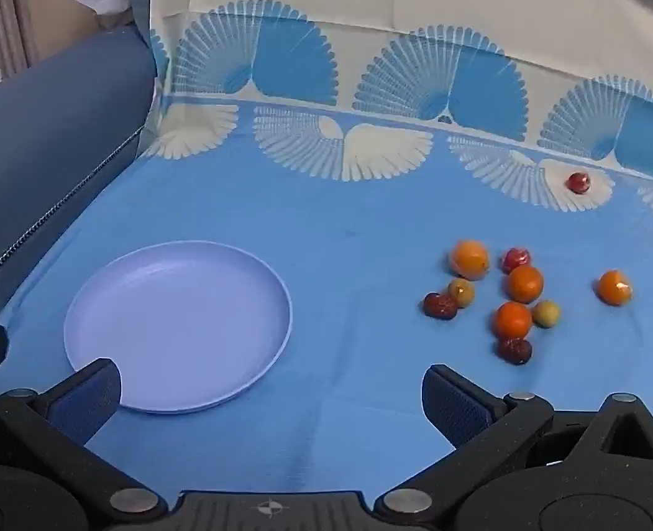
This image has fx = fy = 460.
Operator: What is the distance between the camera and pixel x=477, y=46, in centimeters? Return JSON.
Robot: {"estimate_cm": 62.0}
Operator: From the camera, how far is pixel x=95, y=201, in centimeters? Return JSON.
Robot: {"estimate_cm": 52.3}
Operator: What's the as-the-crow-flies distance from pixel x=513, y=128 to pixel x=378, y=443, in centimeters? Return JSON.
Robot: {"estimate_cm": 55.4}
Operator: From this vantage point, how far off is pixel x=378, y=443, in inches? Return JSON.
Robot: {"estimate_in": 12.6}
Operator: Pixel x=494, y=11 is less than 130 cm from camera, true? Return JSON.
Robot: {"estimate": true}
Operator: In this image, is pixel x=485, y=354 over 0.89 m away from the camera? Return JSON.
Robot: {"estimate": false}
